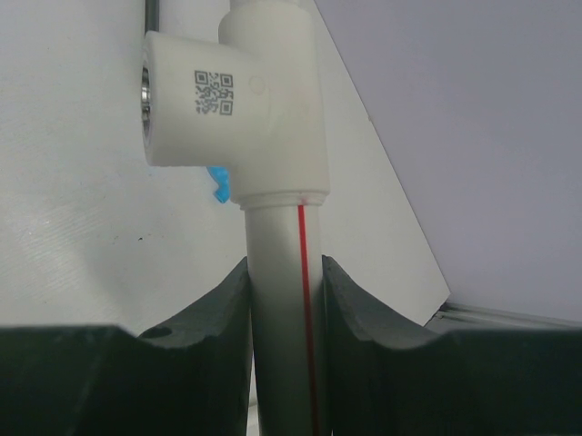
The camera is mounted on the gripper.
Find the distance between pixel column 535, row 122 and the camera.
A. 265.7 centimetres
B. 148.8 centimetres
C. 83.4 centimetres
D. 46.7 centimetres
D.
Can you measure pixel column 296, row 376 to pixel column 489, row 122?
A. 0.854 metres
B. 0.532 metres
B.
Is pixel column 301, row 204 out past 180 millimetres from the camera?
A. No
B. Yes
A.
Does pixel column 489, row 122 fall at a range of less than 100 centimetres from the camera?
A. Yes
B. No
A.
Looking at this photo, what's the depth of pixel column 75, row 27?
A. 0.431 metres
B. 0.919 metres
A.
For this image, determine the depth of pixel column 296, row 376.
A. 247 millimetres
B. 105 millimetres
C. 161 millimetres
B.
